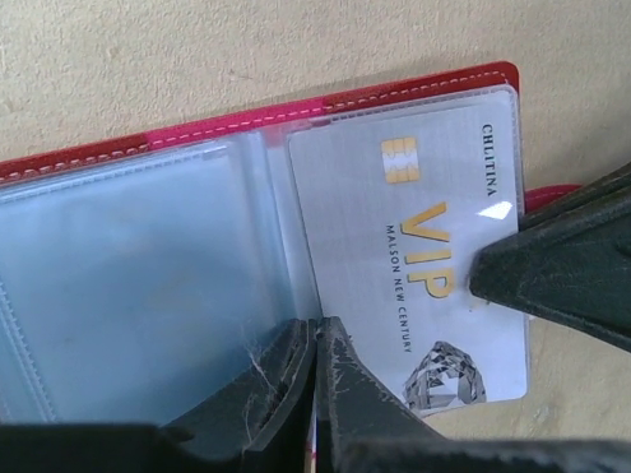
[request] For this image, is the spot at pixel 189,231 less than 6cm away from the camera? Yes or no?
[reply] No.
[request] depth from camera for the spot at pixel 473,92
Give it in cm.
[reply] 13.8cm.
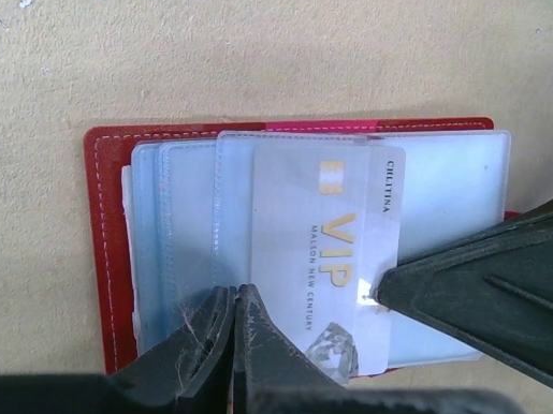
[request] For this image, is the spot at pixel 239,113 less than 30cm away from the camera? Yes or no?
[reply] Yes.
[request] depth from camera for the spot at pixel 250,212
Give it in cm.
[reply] 14.7cm.
